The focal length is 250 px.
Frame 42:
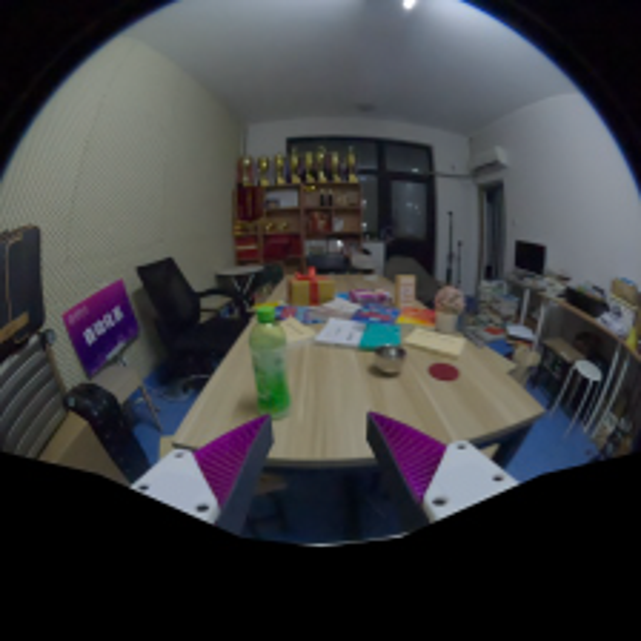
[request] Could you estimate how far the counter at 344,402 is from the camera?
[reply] 19.9 inches
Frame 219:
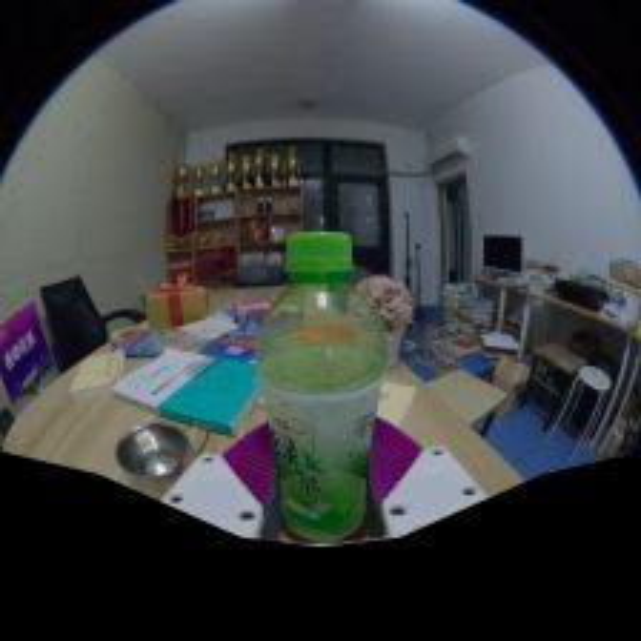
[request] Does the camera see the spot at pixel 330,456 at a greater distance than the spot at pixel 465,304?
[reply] No
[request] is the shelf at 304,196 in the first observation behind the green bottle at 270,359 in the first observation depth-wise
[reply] Yes
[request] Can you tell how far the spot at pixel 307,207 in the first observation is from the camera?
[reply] 130.1 inches
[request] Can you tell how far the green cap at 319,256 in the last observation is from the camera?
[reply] 3.7 inches
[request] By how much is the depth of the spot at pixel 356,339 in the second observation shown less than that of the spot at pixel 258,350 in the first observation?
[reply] 12.1 inches
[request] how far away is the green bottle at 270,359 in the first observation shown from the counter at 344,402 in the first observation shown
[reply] 7.9 inches
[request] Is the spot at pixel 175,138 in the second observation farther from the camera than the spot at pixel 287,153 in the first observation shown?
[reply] No
